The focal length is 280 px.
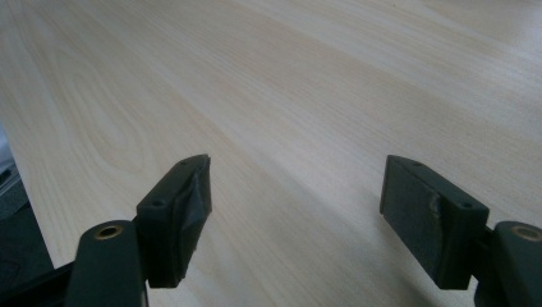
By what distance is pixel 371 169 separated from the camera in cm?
12.7

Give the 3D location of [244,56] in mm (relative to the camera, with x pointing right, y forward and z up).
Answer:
(-17, 181, 63)

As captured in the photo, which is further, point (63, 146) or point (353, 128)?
point (63, 146)

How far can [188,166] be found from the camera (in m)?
0.09

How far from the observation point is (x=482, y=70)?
0.13 metres

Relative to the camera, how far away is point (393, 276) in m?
0.11

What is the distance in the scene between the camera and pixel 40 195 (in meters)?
0.17

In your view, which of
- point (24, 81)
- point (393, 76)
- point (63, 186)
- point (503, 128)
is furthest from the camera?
point (24, 81)

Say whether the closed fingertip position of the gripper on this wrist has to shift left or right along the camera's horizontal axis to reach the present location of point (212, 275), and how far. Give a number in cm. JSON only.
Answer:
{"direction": "left", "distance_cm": 3.4}

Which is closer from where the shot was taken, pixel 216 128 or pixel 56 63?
pixel 216 128

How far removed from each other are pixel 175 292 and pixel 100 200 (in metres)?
0.07

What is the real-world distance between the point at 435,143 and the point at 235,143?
0.318ft

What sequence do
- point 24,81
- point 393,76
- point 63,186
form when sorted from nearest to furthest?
point 393,76, point 63,186, point 24,81

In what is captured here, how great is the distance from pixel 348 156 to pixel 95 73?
0.668ft

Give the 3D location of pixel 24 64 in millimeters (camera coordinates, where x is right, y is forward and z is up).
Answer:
(-223, 250, 80)

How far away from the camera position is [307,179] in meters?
0.13

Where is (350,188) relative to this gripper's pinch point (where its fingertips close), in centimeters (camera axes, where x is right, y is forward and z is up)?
(2.7, 1.3, -0.9)

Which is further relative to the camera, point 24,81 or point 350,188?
point 24,81

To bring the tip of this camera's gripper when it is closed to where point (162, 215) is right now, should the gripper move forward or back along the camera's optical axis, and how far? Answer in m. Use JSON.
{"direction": "back", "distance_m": 0.049}

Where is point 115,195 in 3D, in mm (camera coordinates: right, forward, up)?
(-88, 157, -24)

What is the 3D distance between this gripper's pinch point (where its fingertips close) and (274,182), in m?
0.03

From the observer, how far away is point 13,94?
0.23 metres

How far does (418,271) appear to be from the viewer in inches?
4.11

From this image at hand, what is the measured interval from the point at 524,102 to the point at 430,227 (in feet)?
0.31

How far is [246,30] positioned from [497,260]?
0.605ft

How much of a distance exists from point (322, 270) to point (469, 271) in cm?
5.6

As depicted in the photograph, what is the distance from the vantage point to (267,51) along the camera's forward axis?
17.8 cm
